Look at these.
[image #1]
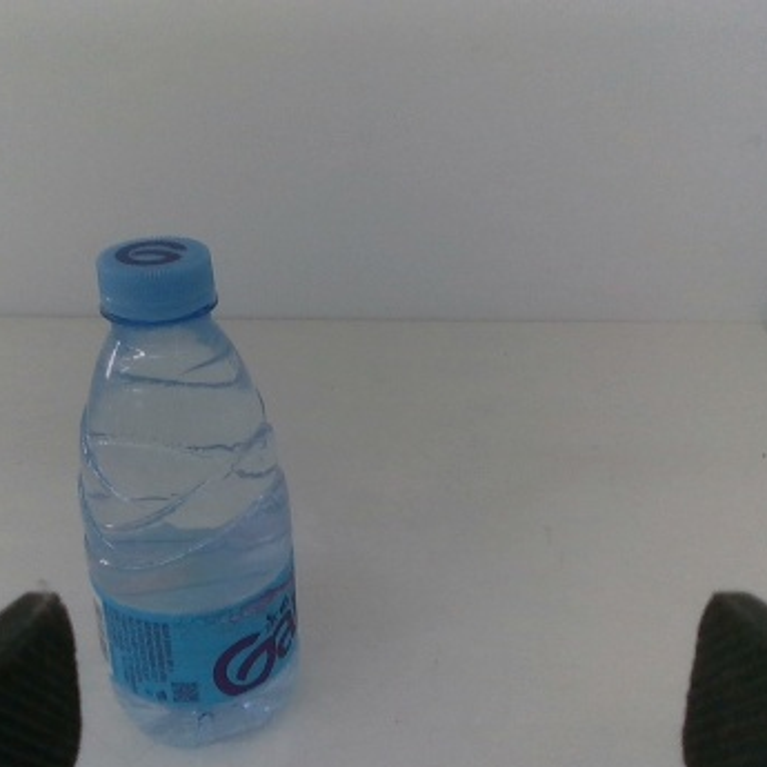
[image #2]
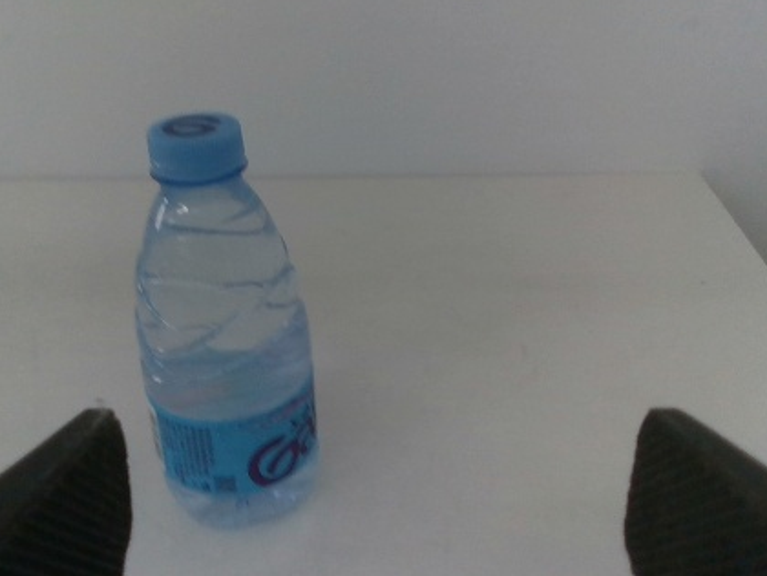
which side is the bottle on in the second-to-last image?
Left.

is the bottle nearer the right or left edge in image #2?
Left.

